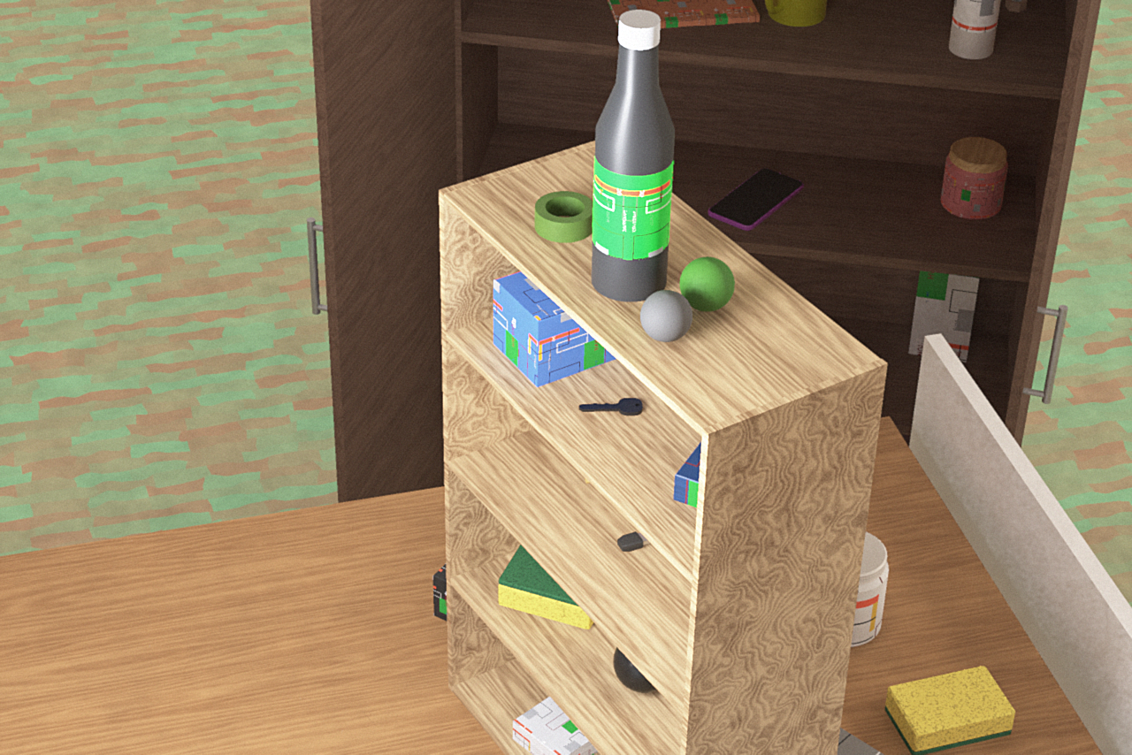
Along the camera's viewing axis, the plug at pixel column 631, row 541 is 6 feet out.
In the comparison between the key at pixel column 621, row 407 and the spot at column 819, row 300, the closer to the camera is the key at pixel column 621, row 407.
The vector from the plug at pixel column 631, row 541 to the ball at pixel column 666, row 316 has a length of 1 foot.
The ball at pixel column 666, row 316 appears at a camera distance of 5 feet.
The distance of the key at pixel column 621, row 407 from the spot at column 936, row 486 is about 3 feet.
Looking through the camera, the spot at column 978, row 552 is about 8 feet away.
